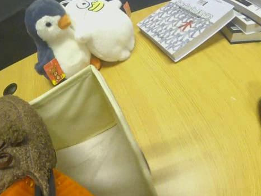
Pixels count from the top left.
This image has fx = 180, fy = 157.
The range from the camera to the brown fuzzy shoe at (17, 144) is 122 mm.
The spot at pixel (161, 148) is at a depth of 316 mm.
From the camera, the grey penguin at (54, 40) is more distant than the storage box at (98, 116) by 57 mm.
In the real scene, the storage box at (98, 116) and the white duck at (104, 29) are separated by 216 mm, point to point.
Straight-line distance, the spot at pixel (145, 59) to the brown fuzzy shoe at (17, 144): 366 mm.
The white duck at (104, 29) has a depth from the camera of 361 mm.
The estimated depth of the spot at pixel (146, 148) from the camera is 321 mm.
